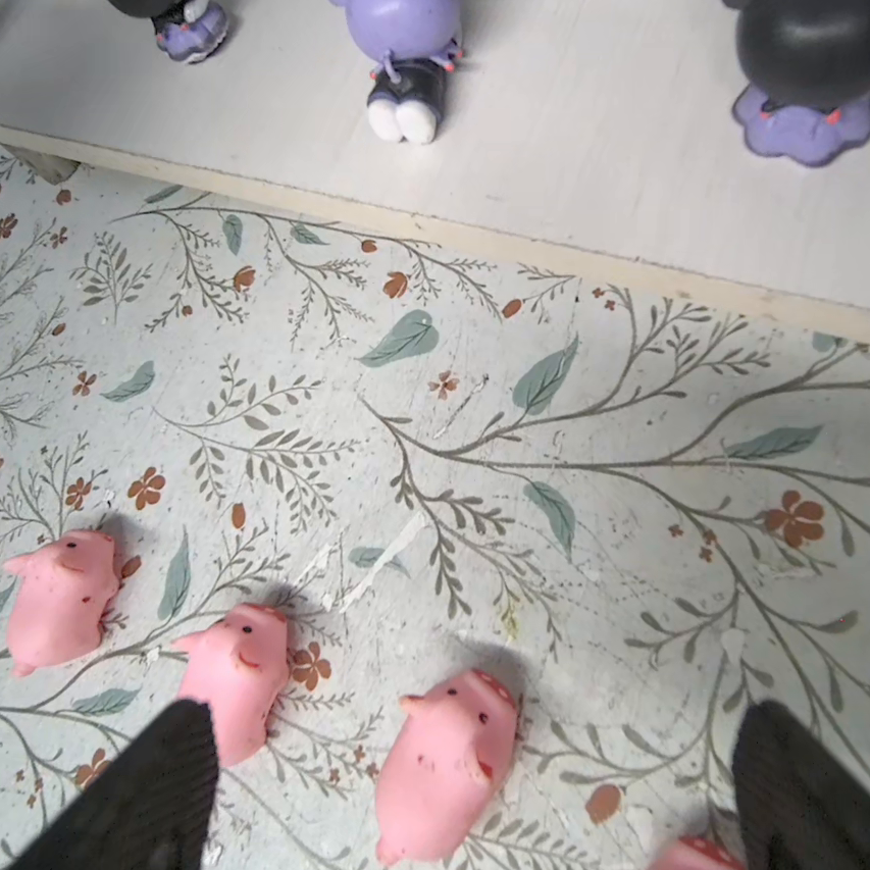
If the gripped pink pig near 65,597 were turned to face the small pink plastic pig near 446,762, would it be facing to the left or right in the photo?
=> Right
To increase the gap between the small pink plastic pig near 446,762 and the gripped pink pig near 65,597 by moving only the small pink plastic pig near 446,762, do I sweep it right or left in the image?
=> Right
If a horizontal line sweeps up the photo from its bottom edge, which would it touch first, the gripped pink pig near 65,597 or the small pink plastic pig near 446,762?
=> The small pink plastic pig
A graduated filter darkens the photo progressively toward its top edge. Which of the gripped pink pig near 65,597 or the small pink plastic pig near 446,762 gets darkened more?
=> The gripped pink pig
